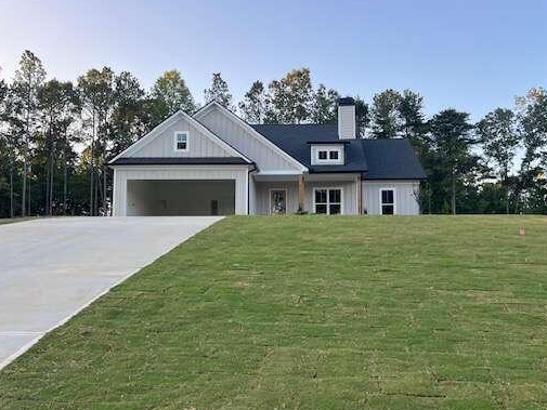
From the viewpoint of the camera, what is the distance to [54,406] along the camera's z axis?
433 cm

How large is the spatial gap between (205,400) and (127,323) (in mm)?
2516

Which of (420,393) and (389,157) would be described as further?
(389,157)

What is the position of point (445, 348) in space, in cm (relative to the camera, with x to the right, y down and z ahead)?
(185, 155, 541)

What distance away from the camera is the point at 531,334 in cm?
587

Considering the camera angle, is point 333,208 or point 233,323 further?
point 333,208

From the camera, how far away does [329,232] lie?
13.4 metres

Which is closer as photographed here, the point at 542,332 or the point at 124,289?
the point at 542,332

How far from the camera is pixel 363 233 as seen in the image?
13.1 meters

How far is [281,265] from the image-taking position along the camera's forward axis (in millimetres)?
9528

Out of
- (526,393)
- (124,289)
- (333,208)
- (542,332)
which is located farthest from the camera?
(333,208)

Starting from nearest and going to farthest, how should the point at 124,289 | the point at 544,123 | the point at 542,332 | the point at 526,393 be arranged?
1. the point at 526,393
2. the point at 542,332
3. the point at 124,289
4. the point at 544,123

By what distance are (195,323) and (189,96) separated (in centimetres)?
4522

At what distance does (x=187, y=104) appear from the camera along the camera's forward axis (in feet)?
162

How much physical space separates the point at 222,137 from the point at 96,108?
24743 millimetres

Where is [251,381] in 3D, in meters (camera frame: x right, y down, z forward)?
(-0.20, 1.61, 4.67)

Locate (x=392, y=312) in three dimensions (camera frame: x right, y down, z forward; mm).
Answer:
(1586, 1426, 6738)

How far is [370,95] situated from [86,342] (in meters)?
49.7

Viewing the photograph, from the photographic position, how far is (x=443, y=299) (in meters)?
7.33

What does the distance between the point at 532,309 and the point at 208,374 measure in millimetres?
4597

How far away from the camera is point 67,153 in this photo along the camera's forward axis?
46.5 metres

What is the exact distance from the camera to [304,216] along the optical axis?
17.2m

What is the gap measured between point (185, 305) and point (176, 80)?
44990 millimetres
